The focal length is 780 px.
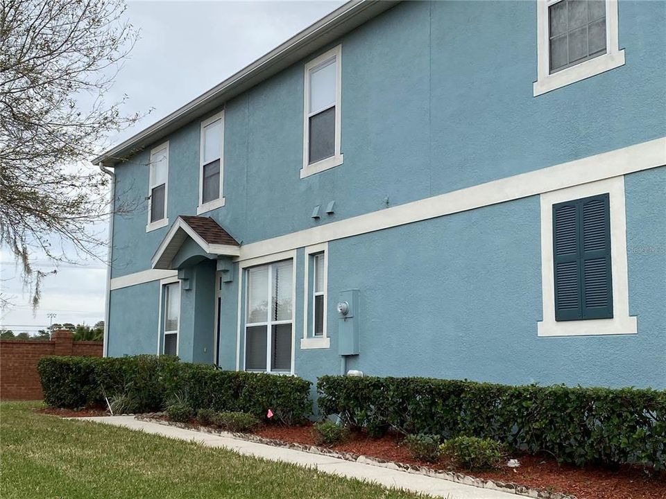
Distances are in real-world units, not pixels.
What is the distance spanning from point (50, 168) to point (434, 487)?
6.93 m

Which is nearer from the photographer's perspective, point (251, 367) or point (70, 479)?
point (70, 479)

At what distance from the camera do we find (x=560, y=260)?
8969 millimetres

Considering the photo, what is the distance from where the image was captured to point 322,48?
44.4ft

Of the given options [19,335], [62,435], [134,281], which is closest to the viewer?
[62,435]

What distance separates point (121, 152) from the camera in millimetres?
20438

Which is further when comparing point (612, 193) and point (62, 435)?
point (62, 435)

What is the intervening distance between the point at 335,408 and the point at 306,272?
2.87 metres

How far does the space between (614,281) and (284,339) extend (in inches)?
274

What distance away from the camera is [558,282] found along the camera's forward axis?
353 inches

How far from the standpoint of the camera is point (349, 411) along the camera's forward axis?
1091 centimetres

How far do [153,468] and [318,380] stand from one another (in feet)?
12.1

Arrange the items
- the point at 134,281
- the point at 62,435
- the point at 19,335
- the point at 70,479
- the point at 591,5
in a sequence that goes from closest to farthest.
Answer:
the point at 70,479 → the point at 591,5 → the point at 62,435 → the point at 134,281 → the point at 19,335

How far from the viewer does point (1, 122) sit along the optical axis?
10.6 m

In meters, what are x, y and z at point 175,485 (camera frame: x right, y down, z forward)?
(-1.52, 2.28, 7.52)

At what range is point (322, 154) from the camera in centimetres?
1341

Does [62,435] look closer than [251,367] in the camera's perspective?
Yes

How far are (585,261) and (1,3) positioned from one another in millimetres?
7936

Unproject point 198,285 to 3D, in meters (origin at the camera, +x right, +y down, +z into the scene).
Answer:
(-2.90, 0.77, 16.72)

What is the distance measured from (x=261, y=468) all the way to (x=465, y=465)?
7.26 feet

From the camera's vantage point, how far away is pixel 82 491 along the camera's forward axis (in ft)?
23.5

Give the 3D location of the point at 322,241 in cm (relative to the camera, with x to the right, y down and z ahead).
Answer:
(-18, -13, 1302)

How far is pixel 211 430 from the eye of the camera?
40.7ft
